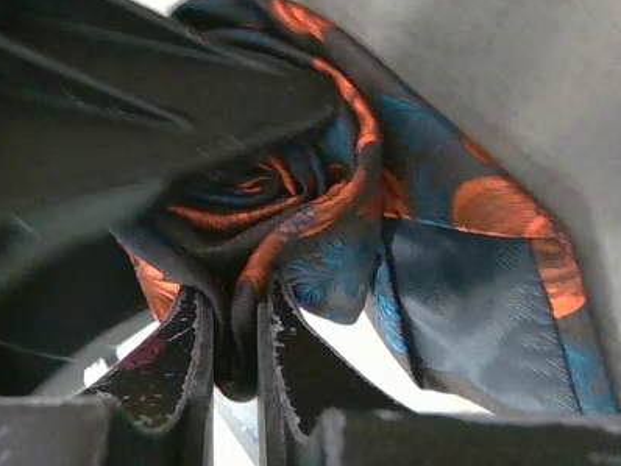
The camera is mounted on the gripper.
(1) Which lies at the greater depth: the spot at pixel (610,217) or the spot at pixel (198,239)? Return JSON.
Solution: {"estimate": "spot at pixel (198,239)"}
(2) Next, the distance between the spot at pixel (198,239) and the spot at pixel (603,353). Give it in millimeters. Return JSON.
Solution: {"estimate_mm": 86}
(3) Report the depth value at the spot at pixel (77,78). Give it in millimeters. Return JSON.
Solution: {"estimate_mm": 116}
